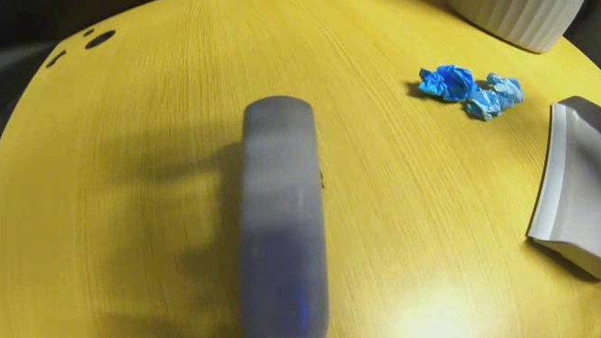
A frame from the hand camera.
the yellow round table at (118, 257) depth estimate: 5.6 inches
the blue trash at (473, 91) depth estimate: 7.7 inches
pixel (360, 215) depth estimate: 6.1 inches
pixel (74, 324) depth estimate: 4.6 inches
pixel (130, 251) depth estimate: 5.7 inches
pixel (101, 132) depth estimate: 7.8 inches
